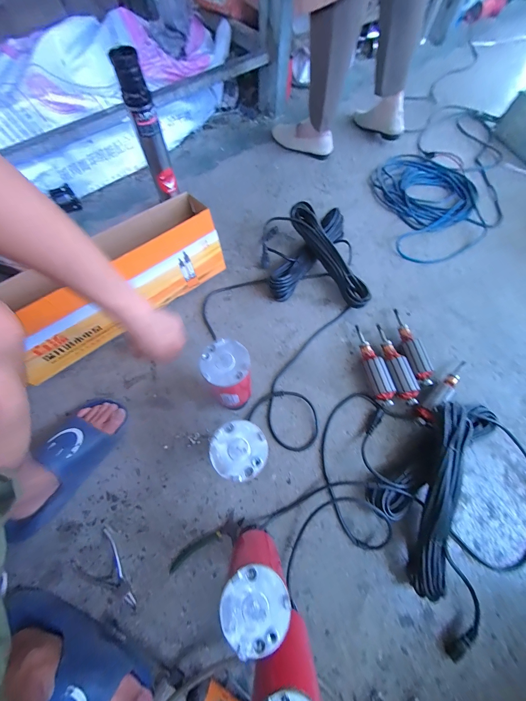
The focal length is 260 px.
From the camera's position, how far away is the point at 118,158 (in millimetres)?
866

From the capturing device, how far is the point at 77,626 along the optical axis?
0.44 metres

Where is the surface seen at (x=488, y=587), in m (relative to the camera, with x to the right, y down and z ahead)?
(0.429, 0.449, 0.488)

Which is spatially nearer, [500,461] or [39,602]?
[39,602]

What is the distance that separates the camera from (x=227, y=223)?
848 millimetres

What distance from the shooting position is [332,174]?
94.2 centimetres

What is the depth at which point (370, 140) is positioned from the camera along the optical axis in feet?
3.38

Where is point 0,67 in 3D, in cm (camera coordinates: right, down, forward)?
(-70.8, -76.3, 69.3)

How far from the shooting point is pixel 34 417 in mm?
584

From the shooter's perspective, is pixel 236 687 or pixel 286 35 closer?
pixel 236 687

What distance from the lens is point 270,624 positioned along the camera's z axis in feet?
0.89

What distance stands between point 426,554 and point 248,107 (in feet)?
5.05

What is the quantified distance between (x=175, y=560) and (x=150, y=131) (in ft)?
3.03

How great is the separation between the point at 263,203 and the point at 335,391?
0.68 metres

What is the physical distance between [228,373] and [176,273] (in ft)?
1.23

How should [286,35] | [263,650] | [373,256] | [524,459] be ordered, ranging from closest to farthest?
[263,650] → [524,459] → [373,256] → [286,35]

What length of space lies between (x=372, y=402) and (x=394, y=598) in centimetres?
35.8

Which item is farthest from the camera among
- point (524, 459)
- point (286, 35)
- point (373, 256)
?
point (286, 35)

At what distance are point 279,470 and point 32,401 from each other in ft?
1.89

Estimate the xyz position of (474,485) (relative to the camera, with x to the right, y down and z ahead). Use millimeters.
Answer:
(459, 293, 559)

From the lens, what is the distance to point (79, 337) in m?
0.58

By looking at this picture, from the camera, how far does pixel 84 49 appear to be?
0.79m

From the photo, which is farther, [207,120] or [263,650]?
[207,120]
